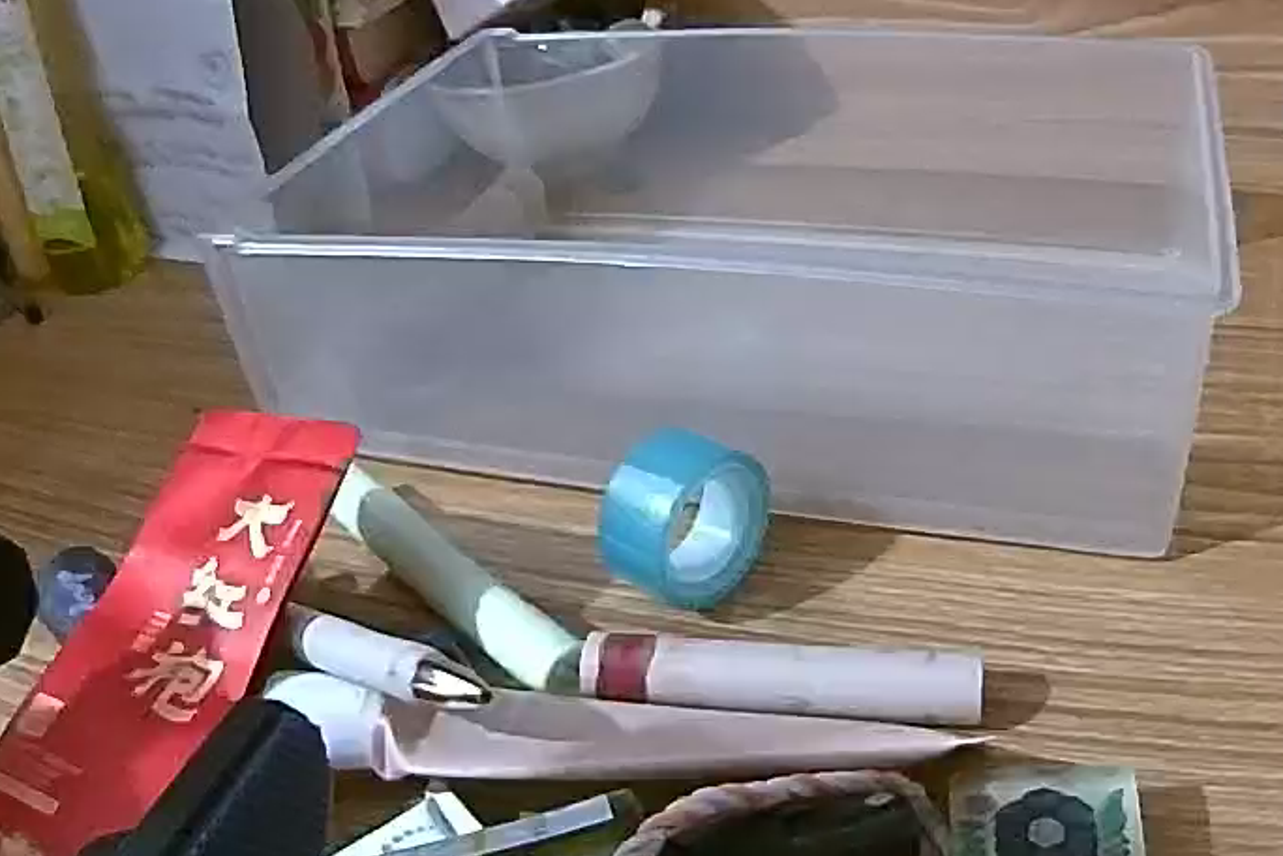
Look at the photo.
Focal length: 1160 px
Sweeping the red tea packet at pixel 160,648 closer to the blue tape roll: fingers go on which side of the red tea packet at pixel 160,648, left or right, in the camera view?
Left.

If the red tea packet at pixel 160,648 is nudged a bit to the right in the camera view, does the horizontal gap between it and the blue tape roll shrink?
Yes.

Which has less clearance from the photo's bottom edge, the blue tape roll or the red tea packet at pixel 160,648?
The red tea packet.

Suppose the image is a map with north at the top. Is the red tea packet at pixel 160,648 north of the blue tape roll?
No.

